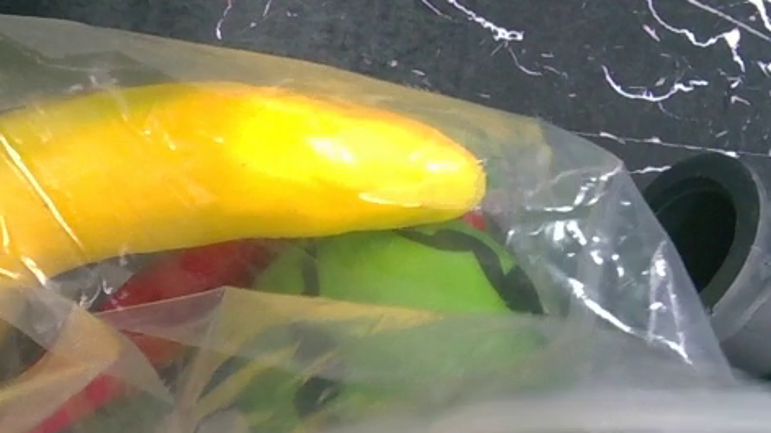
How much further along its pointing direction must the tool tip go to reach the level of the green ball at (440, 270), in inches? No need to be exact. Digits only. 1
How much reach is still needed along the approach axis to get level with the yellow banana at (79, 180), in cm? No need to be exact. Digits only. 3
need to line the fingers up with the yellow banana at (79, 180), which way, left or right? left
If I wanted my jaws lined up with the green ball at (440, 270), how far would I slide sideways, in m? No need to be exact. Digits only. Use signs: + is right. 0.03
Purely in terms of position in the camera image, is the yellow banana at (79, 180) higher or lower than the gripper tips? higher
